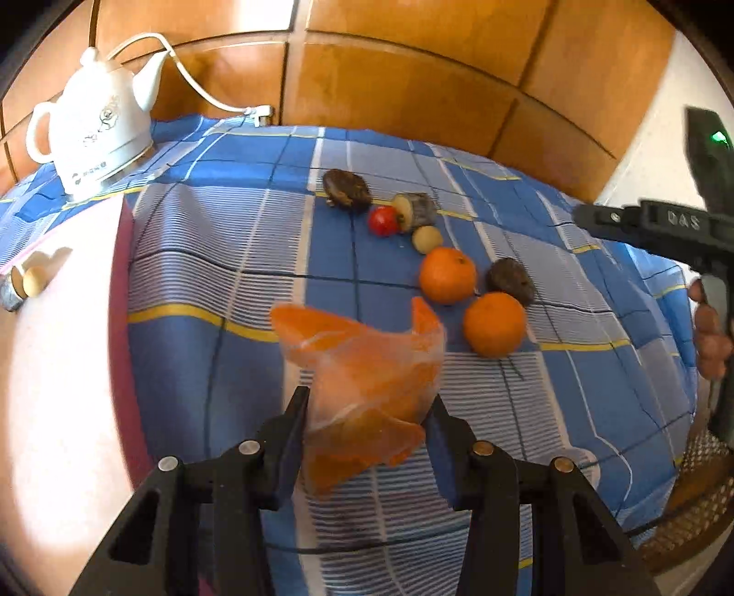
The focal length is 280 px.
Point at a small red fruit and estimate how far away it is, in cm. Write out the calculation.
Pixel: (383, 218)
Edges: (367, 223), (397, 219)
Apparent span = sqrt((397 - 367)**2 + (223 - 219)**2) = 30 px
Physical span ~ 2.4 cm
Depth = focal length * physical span / apparent span = 280 * 2.4 / 30 = 22.4 cm
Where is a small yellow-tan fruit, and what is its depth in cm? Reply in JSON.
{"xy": [426, 236], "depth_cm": 21.1}
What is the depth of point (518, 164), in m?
0.456
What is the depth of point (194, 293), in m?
0.137
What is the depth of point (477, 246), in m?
0.249
